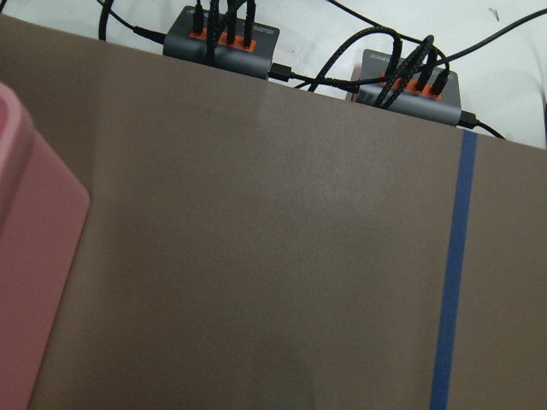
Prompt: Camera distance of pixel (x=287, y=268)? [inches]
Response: Somewhere near 9.9 inches.

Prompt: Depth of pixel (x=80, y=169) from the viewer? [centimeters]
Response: Approximately 25.5 centimeters.

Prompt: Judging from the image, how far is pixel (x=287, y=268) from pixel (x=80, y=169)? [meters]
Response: It's about 0.148 meters.

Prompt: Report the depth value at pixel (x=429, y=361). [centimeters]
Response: 24.5 centimeters, roughly.

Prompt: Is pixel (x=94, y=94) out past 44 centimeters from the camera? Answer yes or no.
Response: No

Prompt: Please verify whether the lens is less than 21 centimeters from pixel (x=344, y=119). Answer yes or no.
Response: No

